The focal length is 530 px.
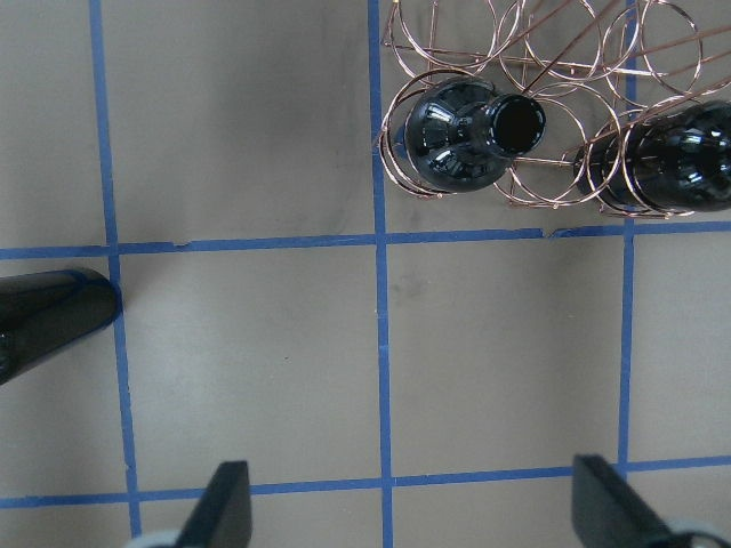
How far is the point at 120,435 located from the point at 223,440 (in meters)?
0.097

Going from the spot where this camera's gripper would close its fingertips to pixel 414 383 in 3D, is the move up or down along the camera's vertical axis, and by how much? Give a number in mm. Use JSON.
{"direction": "down", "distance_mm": 48}

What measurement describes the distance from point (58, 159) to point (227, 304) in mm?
198

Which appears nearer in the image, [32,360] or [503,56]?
[32,360]

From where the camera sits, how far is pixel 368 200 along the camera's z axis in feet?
1.618

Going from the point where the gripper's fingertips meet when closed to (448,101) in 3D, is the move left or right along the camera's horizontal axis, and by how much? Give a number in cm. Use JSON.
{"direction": "right", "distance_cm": 3.8}

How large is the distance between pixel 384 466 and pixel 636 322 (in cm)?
28.5

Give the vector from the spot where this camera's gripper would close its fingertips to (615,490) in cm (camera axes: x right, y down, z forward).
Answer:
(4.6, -0.7, -3.7)

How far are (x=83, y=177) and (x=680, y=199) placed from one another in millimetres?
490

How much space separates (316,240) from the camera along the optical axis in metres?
0.495

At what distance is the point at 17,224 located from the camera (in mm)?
480

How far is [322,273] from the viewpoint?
49.9 centimetres

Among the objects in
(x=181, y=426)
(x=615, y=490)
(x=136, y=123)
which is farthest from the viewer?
(x=181, y=426)

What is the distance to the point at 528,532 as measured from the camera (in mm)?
538

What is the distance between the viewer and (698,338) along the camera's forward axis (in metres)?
0.525

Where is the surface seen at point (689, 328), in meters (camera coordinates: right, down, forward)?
(0.317, 0.053, 0.523)

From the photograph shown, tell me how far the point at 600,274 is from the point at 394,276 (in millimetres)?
199

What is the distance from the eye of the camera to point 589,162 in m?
0.464

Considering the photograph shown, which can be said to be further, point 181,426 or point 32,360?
point 181,426

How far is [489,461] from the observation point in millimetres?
527

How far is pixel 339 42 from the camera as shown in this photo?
0.476m

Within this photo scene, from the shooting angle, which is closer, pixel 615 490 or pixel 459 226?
pixel 615 490

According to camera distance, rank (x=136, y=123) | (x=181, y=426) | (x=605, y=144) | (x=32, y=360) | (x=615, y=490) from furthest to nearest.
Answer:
(x=181, y=426)
(x=136, y=123)
(x=605, y=144)
(x=32, y=360)
(x=615, y=490)

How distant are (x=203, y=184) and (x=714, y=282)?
49.9 cm

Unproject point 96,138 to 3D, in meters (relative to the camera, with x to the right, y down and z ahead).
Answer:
(-0.243, -0.121, 0.475)

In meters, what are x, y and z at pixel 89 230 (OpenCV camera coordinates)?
(-0.253, -0.040, 0.483)

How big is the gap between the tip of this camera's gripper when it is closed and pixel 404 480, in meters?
0.393
